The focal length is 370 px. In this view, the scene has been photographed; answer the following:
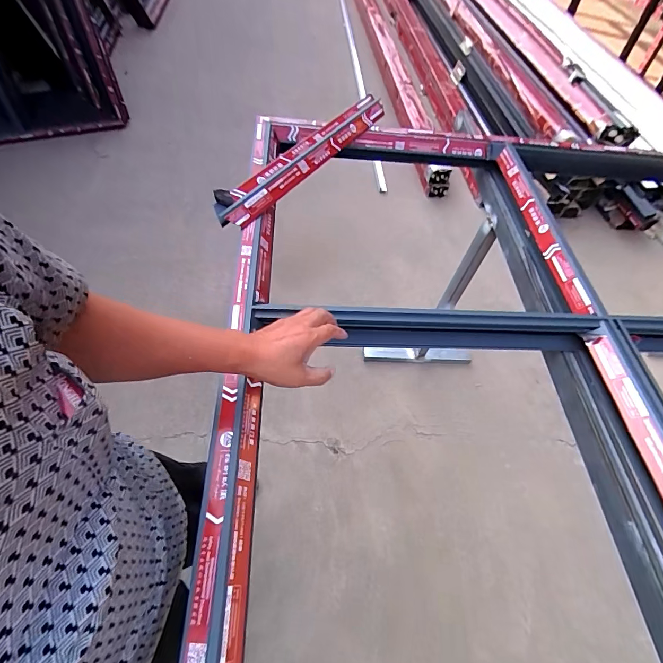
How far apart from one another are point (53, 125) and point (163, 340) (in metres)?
2.46

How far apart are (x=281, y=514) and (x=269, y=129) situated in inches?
46.88

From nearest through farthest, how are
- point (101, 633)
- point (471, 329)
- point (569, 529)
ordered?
point (101, 633), point (471, 329), point (569, 529)

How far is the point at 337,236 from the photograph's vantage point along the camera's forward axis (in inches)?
76.64

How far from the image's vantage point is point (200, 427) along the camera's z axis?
1407mm

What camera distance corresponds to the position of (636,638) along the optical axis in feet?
3.69

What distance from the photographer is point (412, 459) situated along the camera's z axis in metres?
1.43

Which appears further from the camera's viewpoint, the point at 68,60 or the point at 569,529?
the point at 68,60

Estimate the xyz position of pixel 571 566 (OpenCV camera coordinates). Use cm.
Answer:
(82.0, 80.4, 126.5)

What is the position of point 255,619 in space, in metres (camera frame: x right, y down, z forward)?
(-0.231, 0.880, 1.131)

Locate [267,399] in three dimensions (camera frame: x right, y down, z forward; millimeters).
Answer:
(-251, 268, 1455)

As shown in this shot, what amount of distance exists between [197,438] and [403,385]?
33.10 inches

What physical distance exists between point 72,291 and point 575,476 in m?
1.69

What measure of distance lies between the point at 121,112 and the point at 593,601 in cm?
312.0

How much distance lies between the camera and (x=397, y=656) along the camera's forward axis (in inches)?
42.40

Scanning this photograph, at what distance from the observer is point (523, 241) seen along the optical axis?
3.062ft

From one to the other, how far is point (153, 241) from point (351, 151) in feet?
5.01

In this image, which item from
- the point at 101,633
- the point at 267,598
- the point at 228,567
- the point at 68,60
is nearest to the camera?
the point at 101,633

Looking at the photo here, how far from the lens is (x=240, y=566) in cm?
45.6

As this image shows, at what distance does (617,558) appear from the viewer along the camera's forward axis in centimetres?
123.7

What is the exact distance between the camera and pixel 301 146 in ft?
2.88

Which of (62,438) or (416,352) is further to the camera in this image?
(416,352)

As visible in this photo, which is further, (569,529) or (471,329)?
(569,529)
